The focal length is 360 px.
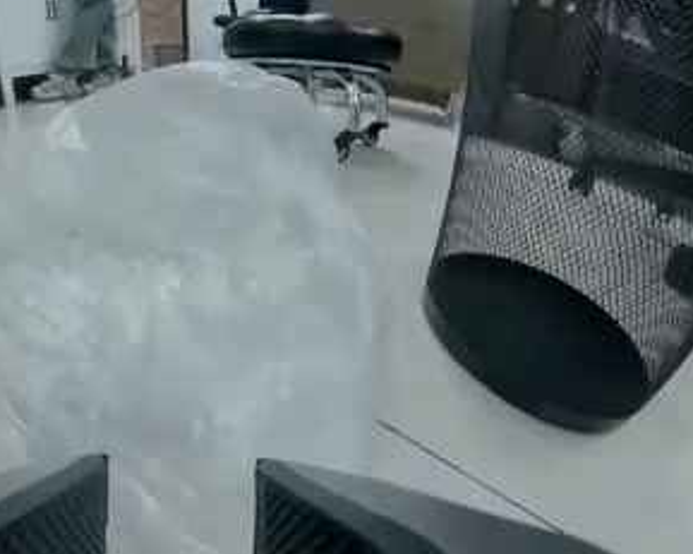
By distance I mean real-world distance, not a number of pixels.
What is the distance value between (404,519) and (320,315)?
0.185 m

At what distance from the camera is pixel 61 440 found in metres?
0.120

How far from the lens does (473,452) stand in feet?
0.631

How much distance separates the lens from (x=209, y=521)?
0.121 m

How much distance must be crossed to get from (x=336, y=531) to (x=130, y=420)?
0.122 meters

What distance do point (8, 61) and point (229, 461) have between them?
2307 mm

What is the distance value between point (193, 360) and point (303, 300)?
3.92 inches

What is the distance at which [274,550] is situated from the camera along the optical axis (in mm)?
94

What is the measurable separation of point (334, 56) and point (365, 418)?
0.560 m

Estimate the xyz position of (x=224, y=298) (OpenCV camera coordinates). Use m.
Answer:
(-0.084, 0.015, 0.247)

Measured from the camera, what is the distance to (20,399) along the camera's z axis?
0.126 meters

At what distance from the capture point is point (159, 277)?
0.249 meters

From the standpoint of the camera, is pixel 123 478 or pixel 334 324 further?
pixel 334 324

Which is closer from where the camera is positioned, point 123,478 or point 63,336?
point 123,478

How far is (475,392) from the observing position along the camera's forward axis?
0.762 ft

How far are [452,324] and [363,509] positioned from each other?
195 mm

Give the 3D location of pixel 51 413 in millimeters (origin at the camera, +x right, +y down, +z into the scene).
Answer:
(-137, 70, 128)

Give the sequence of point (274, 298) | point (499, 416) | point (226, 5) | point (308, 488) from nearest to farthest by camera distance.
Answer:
point (308, 488) → point (499, 416) → point (274, 298) → point (226, 5)

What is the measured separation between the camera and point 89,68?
1.516 m

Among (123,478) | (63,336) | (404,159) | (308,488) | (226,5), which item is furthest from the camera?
(226,5)

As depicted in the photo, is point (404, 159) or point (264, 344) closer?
point (264, 344)

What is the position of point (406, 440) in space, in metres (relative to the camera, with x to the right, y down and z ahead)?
(0.034, 0.081, 0.188)

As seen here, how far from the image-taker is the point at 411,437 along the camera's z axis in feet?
0.624
